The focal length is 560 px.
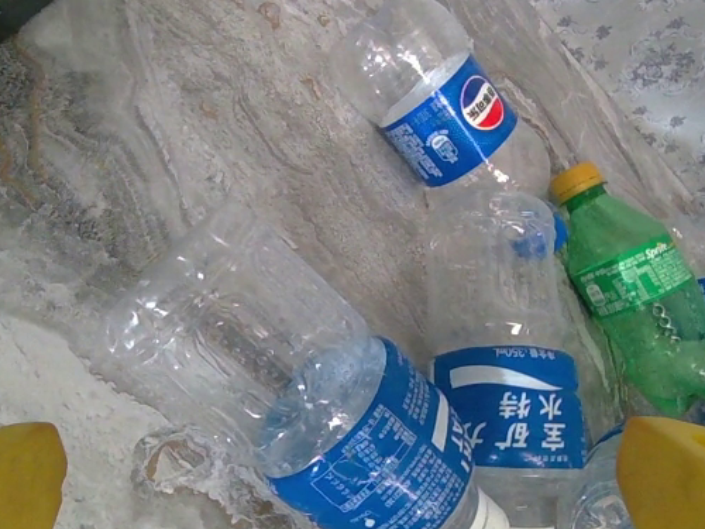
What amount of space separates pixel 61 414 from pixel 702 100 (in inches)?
21.74

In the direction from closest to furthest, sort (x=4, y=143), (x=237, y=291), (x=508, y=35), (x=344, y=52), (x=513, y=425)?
(x=237, y=291), (x=4, y=143), (x=513, y=425), (x=344, y=52), (x=508, y=35)

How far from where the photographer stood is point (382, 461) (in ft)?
0.560

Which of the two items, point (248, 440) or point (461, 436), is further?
point (461, 436)

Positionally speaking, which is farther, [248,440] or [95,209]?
[95,209]

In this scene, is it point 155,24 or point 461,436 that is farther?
point 155,24

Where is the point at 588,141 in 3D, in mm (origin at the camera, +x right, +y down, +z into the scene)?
(185, -96, 436)

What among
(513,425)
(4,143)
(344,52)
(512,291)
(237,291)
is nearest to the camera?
(237,291)

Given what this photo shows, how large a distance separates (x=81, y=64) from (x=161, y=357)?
0.130m

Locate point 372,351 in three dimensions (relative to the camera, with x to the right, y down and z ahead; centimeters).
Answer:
(0.7, 2.9, 18.6)

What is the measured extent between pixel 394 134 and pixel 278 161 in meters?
0.062

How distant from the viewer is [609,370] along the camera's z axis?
1.197ft

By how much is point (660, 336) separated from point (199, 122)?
0.281 m

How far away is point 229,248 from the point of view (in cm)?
16.0

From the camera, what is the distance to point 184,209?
219 mm

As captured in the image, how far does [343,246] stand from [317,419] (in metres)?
0.109

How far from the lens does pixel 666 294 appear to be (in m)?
0.324

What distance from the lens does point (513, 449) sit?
21.4 cm

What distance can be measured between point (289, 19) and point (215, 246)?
175 millimetres

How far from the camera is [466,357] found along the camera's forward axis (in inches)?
9.14

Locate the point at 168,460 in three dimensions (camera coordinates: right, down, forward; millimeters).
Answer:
(-64, 68, 191)

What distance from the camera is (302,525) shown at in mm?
213

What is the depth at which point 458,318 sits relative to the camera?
9.42 inches
